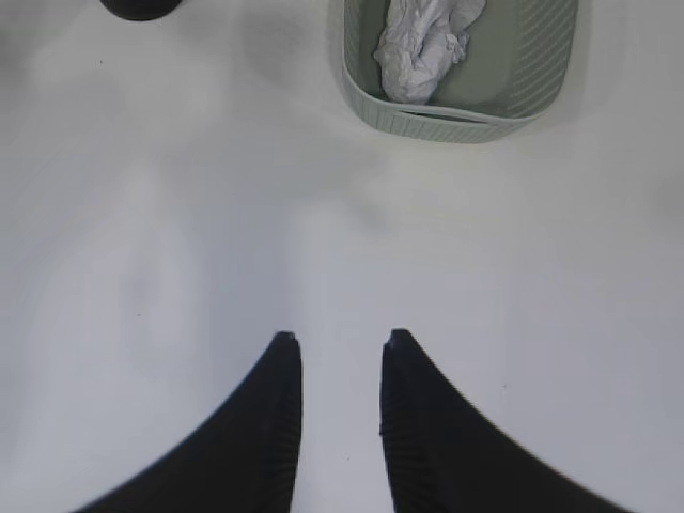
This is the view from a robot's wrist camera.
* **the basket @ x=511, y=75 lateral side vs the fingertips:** right
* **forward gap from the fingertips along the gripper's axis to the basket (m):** 0.339
